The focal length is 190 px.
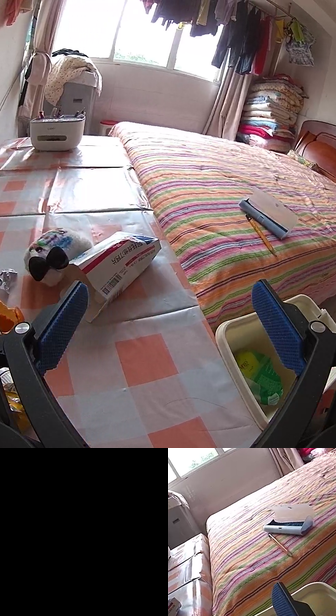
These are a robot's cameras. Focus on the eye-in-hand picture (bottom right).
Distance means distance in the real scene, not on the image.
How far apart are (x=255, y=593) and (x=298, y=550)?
124 millimetres

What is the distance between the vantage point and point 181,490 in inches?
103.75

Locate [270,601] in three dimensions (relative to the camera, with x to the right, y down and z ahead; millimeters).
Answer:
(37, 127, 331)

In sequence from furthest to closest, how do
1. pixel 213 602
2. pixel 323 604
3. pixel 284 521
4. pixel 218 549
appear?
1. pixel 218 549
2. pixel 284 521
3. pixel 213 602
4. pixel 323 604

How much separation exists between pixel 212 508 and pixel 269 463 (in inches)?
46.32

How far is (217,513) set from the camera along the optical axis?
5.031 ft

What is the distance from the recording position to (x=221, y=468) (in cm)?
274.0

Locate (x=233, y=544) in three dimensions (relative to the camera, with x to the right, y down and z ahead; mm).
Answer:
(-60, 41, 596)

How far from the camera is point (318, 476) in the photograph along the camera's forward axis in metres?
0.924

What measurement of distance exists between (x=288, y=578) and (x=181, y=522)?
2071mm

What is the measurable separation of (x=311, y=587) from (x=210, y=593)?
0.297m

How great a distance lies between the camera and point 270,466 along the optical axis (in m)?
2.895

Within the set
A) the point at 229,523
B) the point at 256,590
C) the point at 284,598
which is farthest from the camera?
the point at 229,523

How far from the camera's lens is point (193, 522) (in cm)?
237.4

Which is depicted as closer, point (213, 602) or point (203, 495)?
point (213, 602)

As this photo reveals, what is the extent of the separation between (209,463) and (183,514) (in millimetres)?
1001

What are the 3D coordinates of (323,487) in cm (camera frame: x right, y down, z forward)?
(28.3, -17.0, 67.9)

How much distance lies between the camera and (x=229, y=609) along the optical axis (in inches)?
13.04

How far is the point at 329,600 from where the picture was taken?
0.763ft

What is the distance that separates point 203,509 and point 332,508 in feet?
8.219

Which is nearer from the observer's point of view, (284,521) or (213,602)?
(213,602)

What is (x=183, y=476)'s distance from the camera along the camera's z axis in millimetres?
2614
